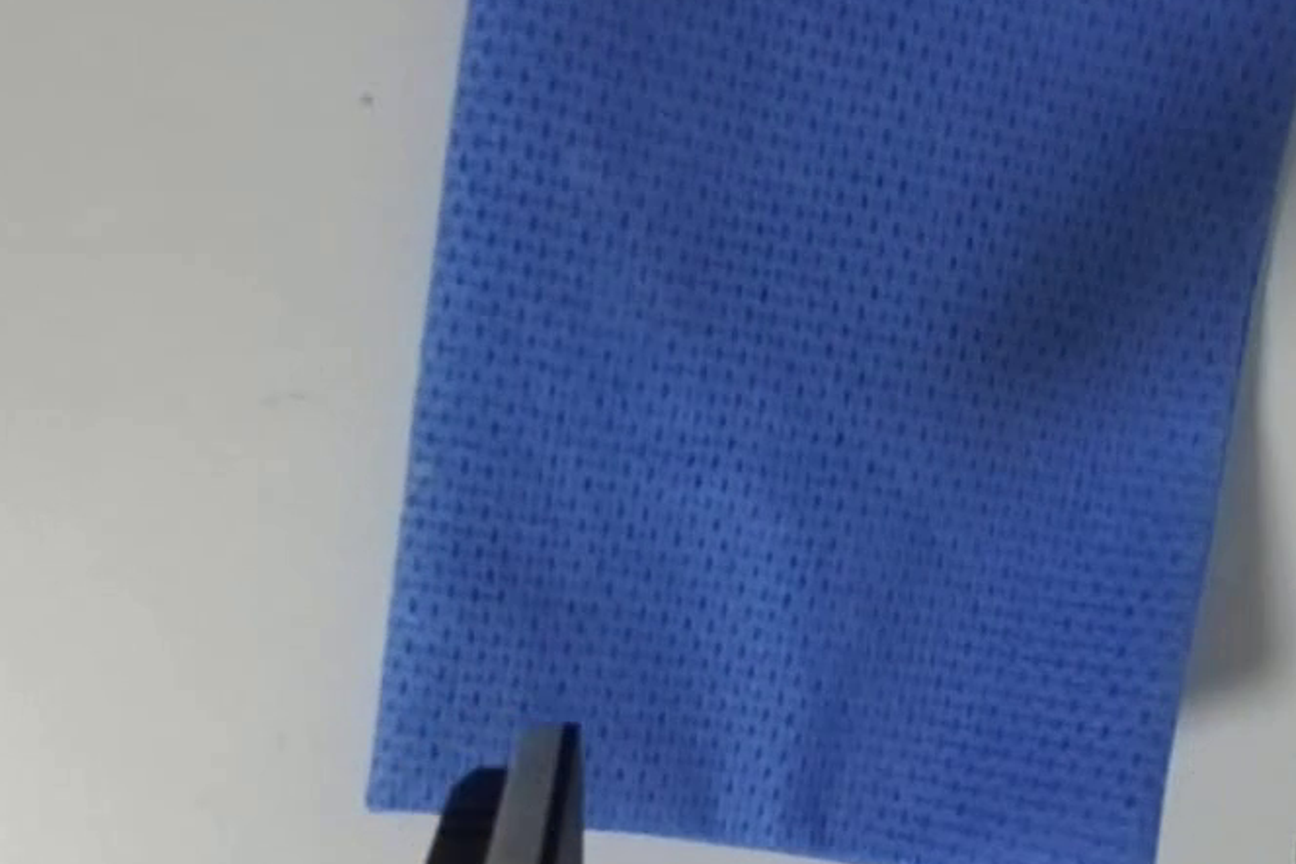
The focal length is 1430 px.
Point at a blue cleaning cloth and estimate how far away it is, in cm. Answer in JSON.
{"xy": [863, 160], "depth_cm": 22.6}
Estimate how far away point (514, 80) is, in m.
0.21
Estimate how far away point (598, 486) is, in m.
0.23
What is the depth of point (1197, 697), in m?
0.26
